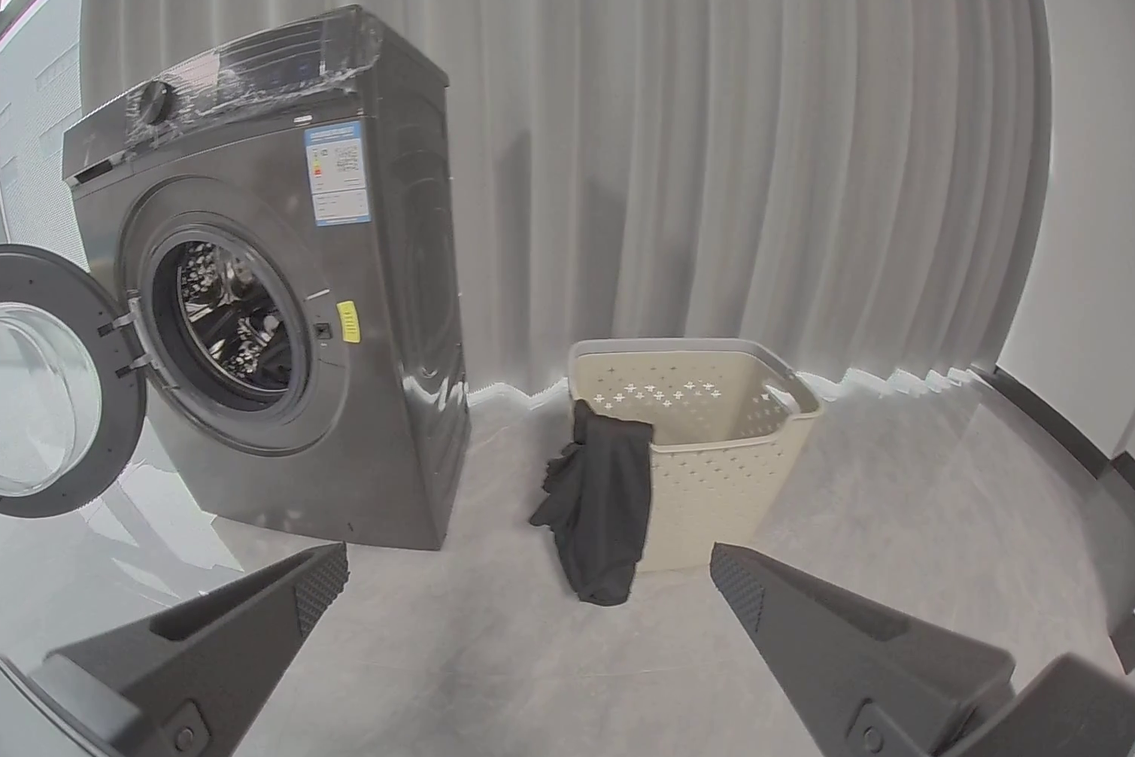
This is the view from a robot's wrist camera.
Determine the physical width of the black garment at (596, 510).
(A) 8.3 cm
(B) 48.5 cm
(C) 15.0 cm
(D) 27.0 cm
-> (C)
